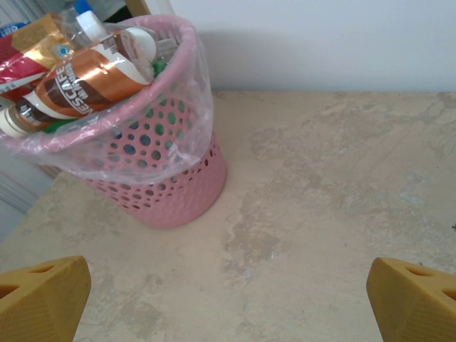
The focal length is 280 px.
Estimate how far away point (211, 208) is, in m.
0.48
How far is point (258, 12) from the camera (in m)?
0.53
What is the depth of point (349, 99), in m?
0.54
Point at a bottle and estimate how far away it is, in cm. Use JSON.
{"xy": [110, 70], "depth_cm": 25.1}
